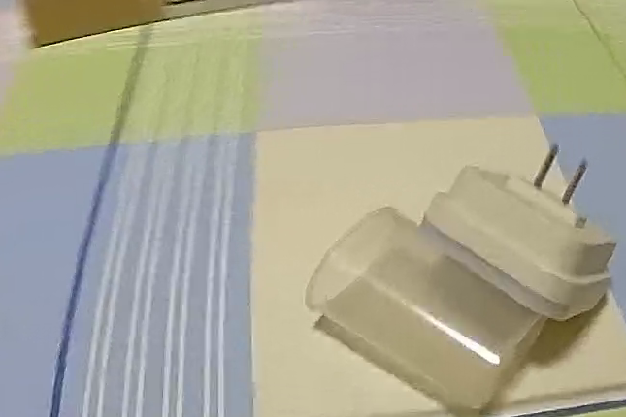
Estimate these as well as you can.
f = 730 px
> Would cropping away the right half of this picture keep the white plug adapter in view?
No.
> Is more or less of the white plug adapter found on the photo's left half than on its right half?
Less.
